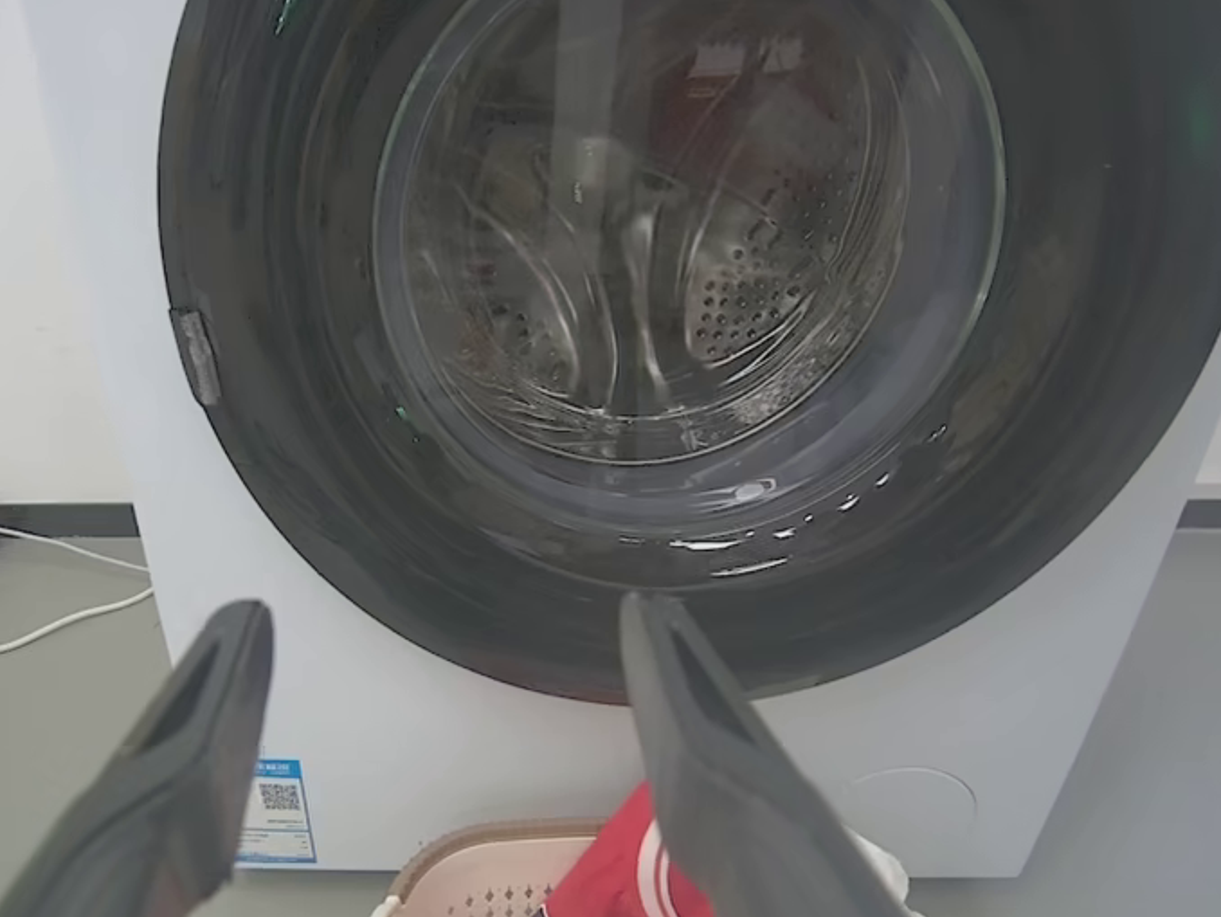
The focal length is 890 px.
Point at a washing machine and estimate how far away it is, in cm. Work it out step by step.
Position in the image: (674, 265)
Opposite edges: (117, 407), (1220, 407)
Size in the image = 1220 − 117 = 1103 px
Actual size ≈ 60.0 cm
Depth = focal length × actual size ÷ size in the image = 890 × 60.0 ÷ 1103 = 48.4 cm
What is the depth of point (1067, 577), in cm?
51.8
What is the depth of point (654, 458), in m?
0.539
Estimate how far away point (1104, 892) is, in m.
0.680
